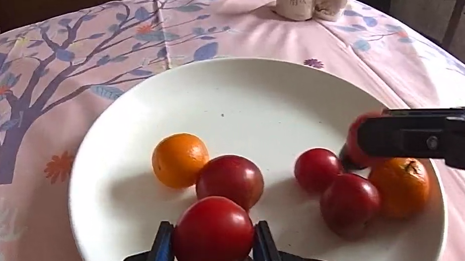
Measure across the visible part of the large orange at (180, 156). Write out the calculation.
Physical size ~ 3.7 cm
Endpoints: (164, 184), (193, 134)
Size in the image = sqrt((193 - 164)**2 + (184 - 134)**2) = 58 px
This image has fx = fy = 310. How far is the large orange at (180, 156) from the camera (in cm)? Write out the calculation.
Distance from the camera = focal length * physical size / size in the image = 310 * 3.7 / 58 = 19.8 cm
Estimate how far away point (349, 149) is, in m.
0.190
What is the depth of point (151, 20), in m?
0.451
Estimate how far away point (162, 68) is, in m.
0.345
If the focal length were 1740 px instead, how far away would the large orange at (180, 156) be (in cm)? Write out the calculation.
Distance from the camera = focal length * physical size / size in the image = 1740 * 3.7 / 58 = 111.0 cm
